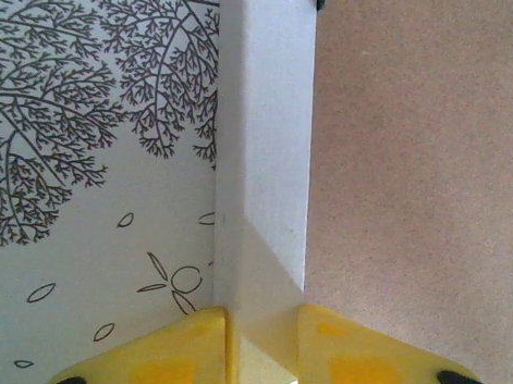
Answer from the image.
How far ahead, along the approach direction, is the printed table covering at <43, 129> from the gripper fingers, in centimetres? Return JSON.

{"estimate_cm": 0.6}

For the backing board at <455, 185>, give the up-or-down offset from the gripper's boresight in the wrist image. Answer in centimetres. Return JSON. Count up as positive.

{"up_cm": 1.7}

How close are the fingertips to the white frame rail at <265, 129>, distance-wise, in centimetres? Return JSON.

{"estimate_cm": 4.4}

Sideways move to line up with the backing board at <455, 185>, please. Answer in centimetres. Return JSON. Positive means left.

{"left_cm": -5.5}

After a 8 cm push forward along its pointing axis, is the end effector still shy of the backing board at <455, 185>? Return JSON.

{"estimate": false}

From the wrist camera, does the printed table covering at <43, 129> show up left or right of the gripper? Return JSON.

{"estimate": "left"}

